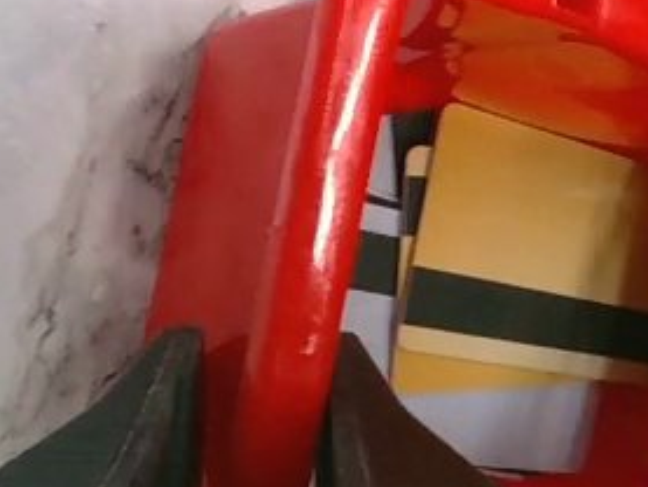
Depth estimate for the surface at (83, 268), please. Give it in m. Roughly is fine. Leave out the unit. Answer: 0.18
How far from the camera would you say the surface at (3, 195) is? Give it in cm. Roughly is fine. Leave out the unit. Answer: 17
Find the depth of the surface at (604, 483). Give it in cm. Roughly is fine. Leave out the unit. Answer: 22
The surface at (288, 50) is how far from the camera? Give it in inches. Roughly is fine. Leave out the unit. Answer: 6
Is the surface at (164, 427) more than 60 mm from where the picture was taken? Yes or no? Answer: yes
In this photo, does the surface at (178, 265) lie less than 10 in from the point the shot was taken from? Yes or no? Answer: yes
